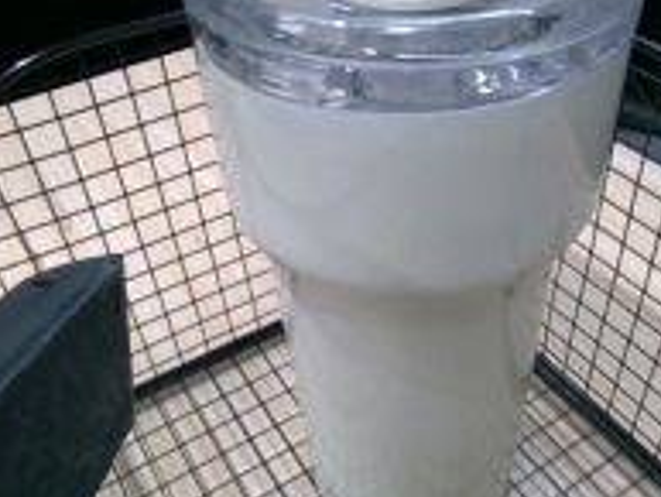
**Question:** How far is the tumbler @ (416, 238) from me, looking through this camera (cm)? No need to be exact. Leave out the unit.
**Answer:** 15

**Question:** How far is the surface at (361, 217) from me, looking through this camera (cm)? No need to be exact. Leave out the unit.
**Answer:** 15

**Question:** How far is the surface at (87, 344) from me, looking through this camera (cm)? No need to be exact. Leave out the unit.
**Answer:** 8

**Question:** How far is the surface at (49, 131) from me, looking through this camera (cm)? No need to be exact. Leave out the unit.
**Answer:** 52

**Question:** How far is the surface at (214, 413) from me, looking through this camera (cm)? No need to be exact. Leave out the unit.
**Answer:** 33

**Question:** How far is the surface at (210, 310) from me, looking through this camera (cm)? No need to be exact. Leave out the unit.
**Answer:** 38

